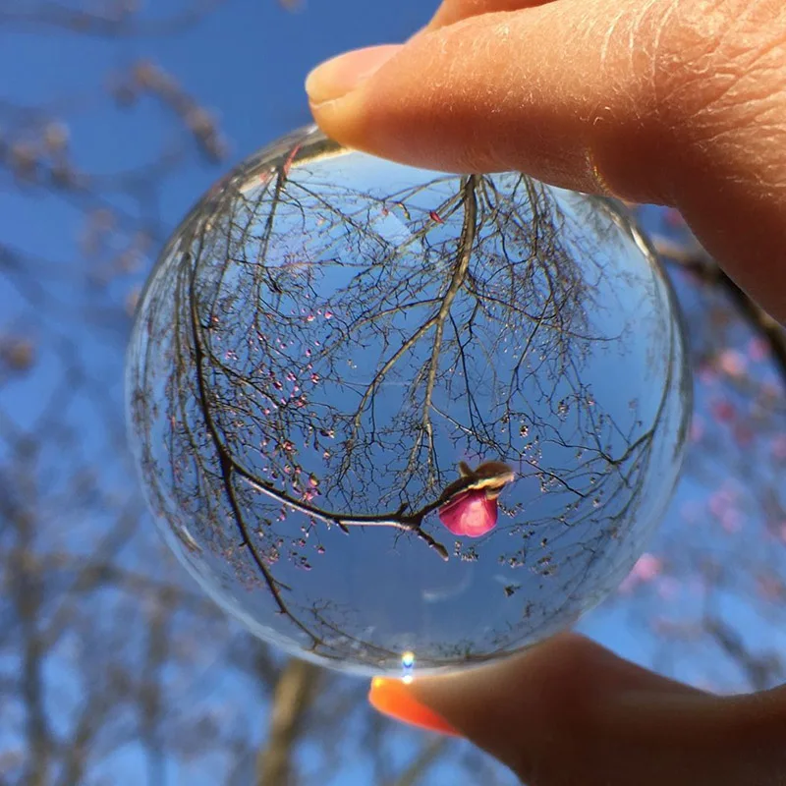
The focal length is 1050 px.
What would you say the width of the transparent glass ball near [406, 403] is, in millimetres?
Maybe 60 millimetres.
